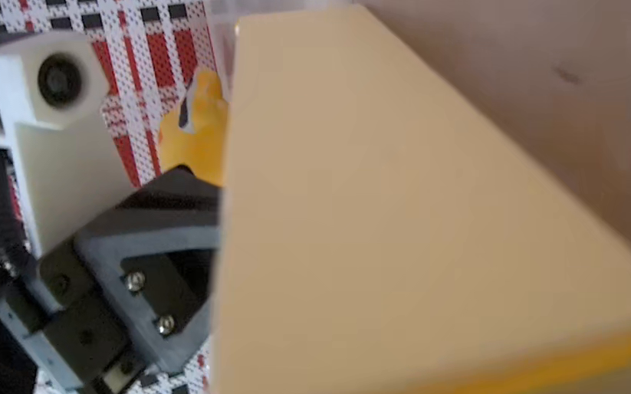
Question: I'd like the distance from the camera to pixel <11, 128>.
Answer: 0.218m

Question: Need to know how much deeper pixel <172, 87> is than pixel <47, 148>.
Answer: 0.496m

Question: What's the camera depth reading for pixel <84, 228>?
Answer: 0.224m

